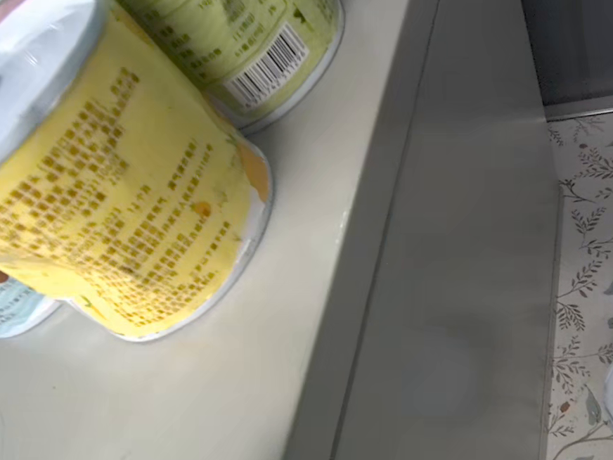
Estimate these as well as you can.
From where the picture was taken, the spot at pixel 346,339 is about 0.131 m away.
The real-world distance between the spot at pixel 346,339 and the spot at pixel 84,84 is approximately 0.081 m.
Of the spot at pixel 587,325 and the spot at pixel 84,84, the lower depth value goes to the spot at pixel 84,84.
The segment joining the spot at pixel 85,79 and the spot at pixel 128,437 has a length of 0.088 m.
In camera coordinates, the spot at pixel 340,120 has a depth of 0.163 m.
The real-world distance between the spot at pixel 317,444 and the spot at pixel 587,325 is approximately 0.382 m.
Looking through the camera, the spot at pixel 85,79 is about 0.120 m away.
